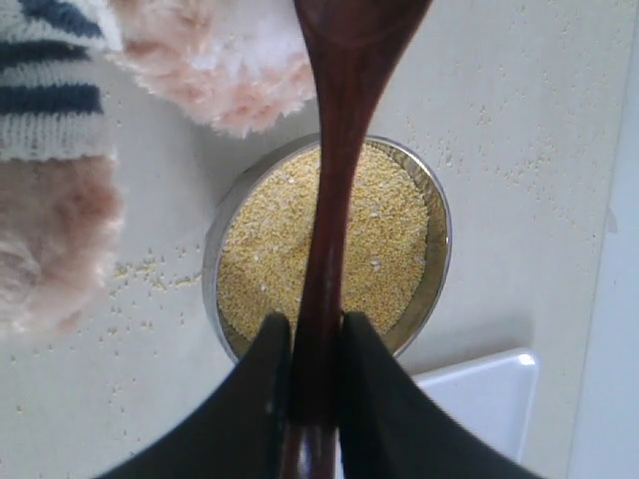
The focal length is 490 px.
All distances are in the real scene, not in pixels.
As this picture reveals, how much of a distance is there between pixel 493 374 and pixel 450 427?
409 mm

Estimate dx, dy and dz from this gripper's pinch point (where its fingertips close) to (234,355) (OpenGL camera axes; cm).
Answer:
(-3.8, -3.1, -10.6)

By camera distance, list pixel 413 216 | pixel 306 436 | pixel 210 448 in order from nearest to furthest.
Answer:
pixel 210 448 < pixel 306 436 < pixel 413 216

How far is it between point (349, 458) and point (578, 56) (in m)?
0.401

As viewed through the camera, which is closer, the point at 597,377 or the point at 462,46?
the point at 462,46

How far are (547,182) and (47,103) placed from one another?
0.388m

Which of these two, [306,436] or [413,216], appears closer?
[306,436]

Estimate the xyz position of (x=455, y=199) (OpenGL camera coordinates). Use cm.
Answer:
(10.3, 1.5, -36.6)

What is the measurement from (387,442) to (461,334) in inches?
14.36

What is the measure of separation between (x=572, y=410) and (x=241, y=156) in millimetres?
476

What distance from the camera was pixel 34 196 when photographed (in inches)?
4.83

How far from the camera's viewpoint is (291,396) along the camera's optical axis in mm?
103

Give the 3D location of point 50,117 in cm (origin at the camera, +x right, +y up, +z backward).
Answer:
(-7.0, 2.7, -13.1)

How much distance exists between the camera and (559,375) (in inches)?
19.77

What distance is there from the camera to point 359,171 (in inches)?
10.20

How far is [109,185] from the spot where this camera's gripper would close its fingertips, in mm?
77

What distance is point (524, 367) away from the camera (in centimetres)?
45.5

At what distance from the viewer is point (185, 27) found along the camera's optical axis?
0.131m

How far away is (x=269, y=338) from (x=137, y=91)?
0.180 meters

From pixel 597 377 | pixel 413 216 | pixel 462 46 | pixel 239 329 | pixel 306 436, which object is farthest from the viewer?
pixel 597 377

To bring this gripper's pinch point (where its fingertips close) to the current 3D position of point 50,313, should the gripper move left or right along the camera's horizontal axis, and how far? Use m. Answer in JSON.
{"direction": "left", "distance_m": 0.065}

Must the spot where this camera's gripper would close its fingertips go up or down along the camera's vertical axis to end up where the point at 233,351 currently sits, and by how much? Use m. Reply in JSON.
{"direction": "down", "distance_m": 0.029}

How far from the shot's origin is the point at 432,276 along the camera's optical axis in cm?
28.4

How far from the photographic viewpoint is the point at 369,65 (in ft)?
0.361

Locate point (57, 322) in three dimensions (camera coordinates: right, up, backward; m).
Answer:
(-0.065, -0.026, -0.125)

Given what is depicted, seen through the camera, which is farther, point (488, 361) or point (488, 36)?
point (488, 361)

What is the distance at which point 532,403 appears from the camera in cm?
46.9
